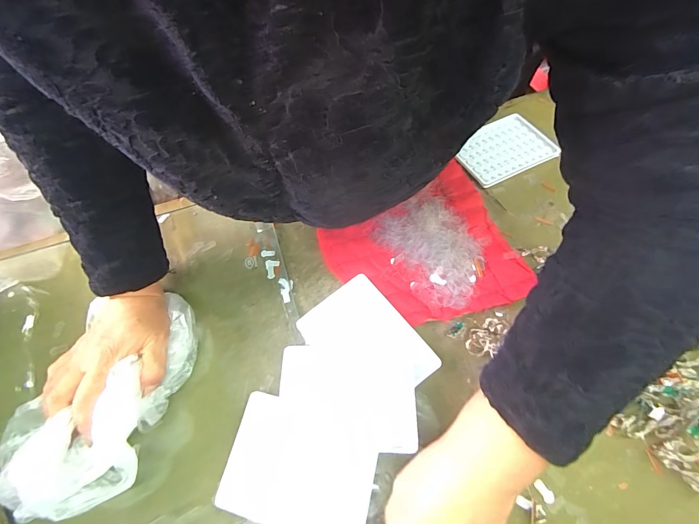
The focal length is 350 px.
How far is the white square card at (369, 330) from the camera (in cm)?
37.1
